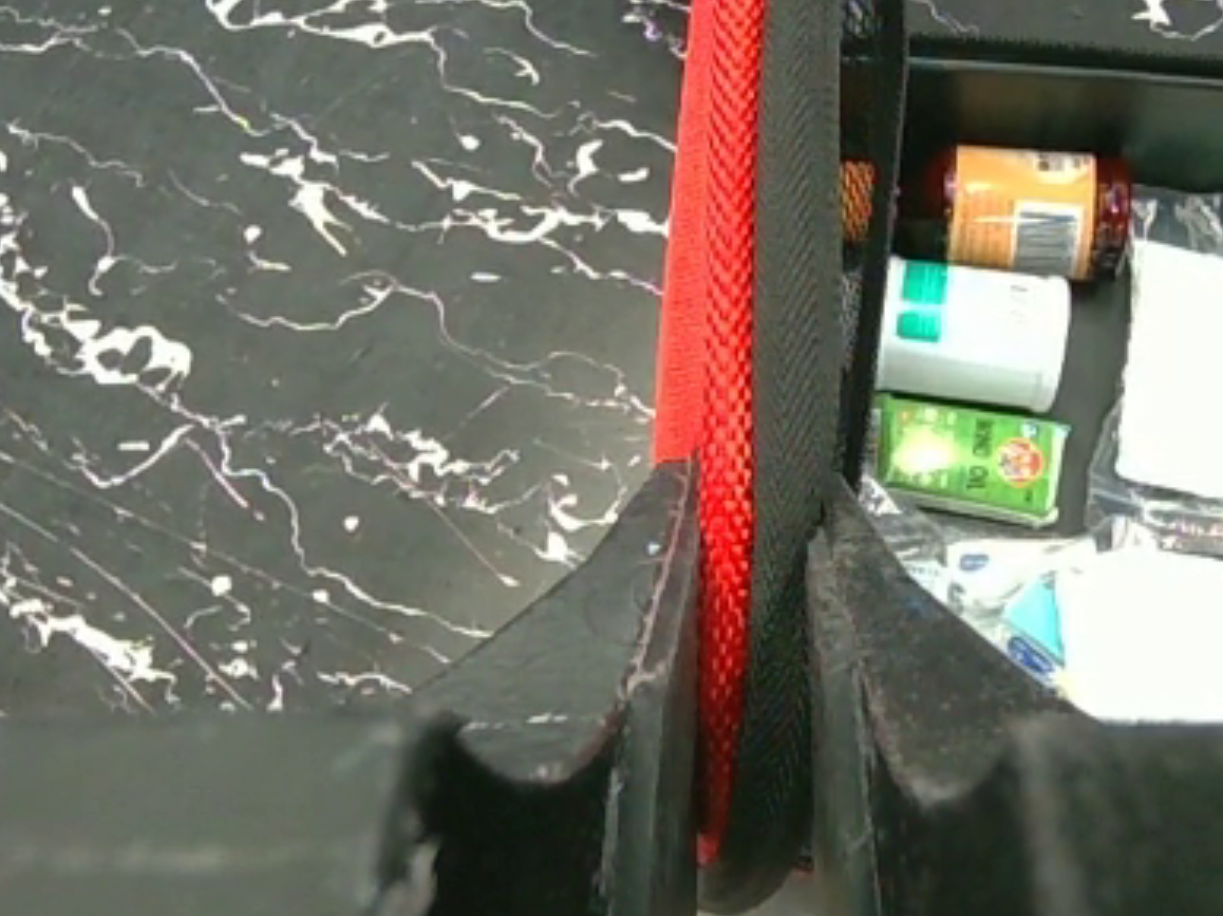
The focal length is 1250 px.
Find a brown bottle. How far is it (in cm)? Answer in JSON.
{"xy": [990, 207], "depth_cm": 42.0}
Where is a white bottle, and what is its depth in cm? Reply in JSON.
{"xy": [967, 334], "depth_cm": 40.2}
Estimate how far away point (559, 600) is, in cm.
10.1
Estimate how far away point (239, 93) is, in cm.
50.4
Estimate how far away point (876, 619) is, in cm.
9.7
